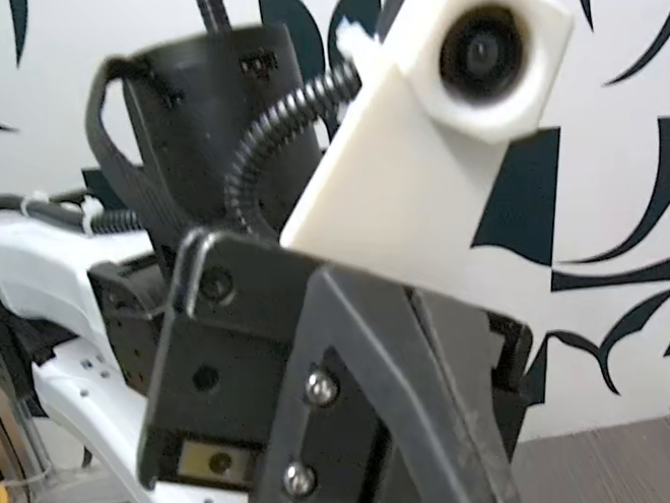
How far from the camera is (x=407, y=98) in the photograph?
0.555 feet

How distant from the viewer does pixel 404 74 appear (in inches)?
6.36

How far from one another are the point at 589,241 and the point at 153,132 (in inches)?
21.79

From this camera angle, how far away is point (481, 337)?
16.2 cm

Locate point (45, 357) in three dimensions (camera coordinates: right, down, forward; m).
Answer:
(-0.192, 0.072, 0.504)

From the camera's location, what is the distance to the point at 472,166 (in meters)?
0.181

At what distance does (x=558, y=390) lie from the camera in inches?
29.76

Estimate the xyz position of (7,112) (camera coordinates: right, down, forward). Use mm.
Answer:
(-251, -95, 627)

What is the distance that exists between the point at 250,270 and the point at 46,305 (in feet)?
1.125

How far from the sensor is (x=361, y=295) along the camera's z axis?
0.157 metres

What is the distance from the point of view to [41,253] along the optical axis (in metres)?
0.452

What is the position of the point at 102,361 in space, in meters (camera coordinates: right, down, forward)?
(-0.158, 0.076, 0.507)

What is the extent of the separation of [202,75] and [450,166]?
0.096m

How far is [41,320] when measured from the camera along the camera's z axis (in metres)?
0.492

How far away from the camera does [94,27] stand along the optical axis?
0.609 m
